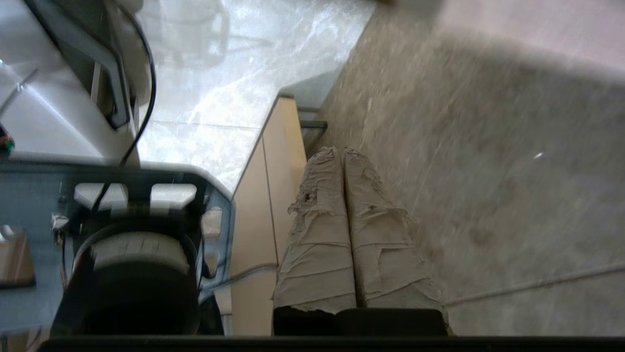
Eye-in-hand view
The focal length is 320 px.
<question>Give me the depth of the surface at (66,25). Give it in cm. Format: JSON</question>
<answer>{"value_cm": 35.8}</answer>
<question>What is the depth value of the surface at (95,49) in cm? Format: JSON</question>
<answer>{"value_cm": 39.8}</answer>
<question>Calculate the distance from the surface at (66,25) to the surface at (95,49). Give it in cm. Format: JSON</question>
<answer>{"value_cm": 4.2}</answer>
